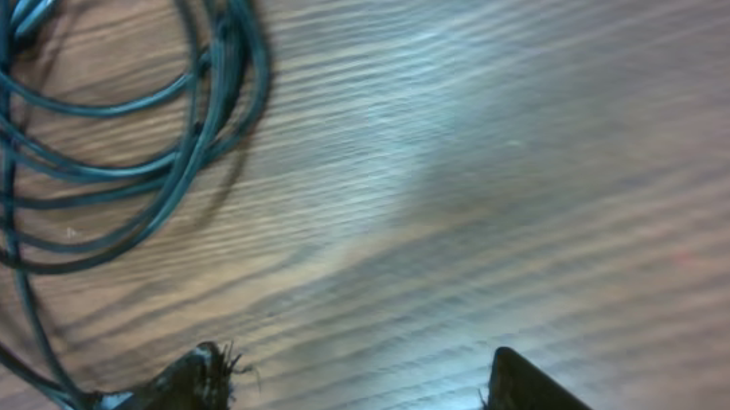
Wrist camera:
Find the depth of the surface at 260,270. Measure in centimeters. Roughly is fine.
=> 18
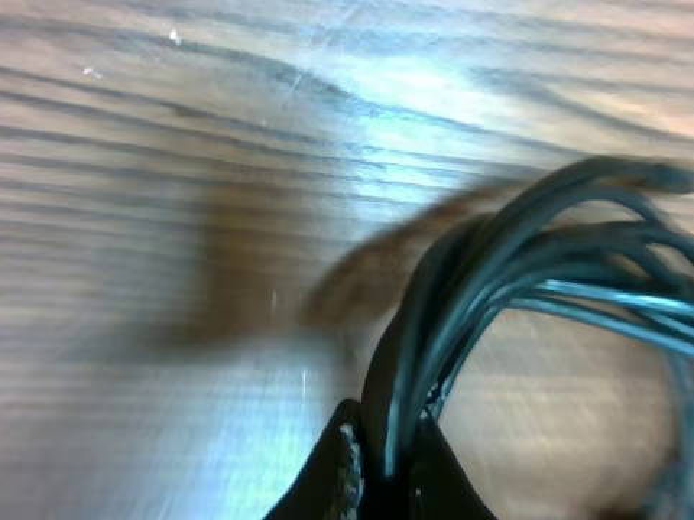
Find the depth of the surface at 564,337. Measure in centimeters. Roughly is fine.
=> 13
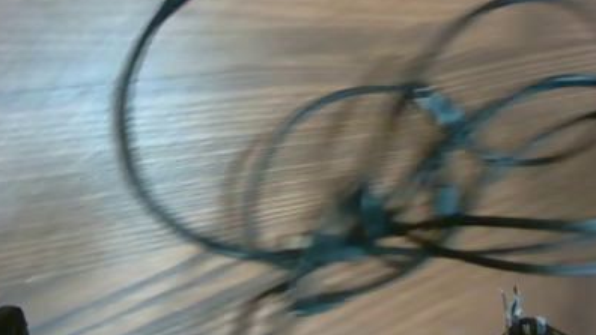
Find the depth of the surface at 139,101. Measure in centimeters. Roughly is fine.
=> 24
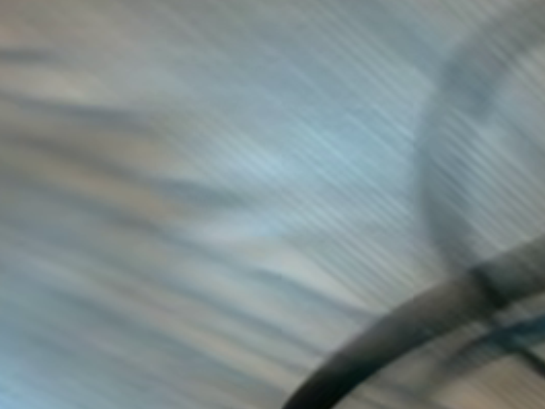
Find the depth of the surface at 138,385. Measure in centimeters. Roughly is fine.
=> 24
